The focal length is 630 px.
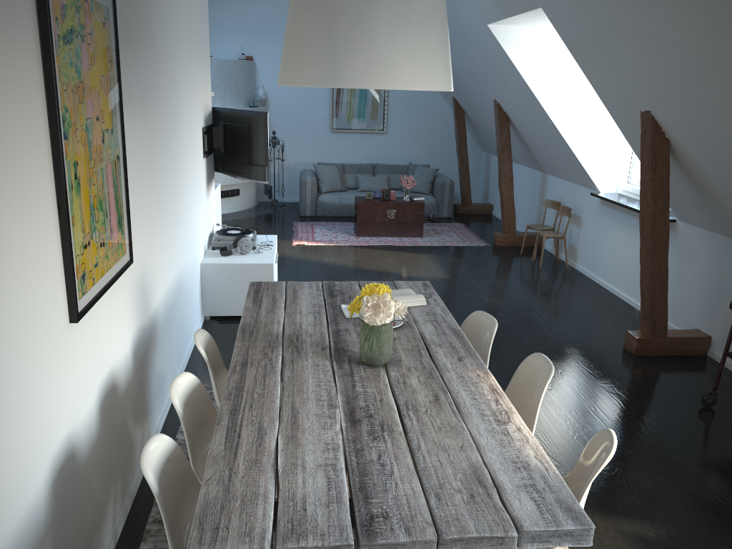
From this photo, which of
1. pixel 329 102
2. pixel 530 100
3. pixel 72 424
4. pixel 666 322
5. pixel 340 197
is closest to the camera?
pixel 72 424

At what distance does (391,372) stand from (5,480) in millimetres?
1480

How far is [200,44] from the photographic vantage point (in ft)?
17.4

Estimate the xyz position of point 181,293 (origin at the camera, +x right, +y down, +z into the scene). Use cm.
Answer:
(-128, 13, 440)

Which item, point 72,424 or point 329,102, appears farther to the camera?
point 329,102

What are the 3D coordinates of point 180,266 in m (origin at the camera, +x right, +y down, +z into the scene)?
(-1.28, -0.05, 4.38)

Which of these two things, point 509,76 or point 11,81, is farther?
point 509,76

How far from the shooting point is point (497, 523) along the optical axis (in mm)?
1793

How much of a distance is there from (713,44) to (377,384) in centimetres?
252

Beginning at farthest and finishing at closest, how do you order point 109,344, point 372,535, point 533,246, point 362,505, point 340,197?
1. point 340,197
2. point 533,246
3. point 109,344
4. point 362,505
5. point 372,535

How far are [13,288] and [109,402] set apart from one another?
1047 millimetres

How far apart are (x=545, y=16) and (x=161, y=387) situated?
4.31m

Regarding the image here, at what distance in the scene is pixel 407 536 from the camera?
174 cm

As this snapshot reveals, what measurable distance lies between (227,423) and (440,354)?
1080 mm

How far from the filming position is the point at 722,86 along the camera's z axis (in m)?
3.50

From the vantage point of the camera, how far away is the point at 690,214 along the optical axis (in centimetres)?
514

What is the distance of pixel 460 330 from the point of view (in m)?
3.23

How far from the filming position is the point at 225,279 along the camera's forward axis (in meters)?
5.35

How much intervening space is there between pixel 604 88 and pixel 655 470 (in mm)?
2886

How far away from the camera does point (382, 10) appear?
7.10 ft

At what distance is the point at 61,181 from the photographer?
2095 millimetres

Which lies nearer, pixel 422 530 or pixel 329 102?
pixel 422 530

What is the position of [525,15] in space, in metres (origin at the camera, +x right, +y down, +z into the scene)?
(1.35, -2.19, 5.36)
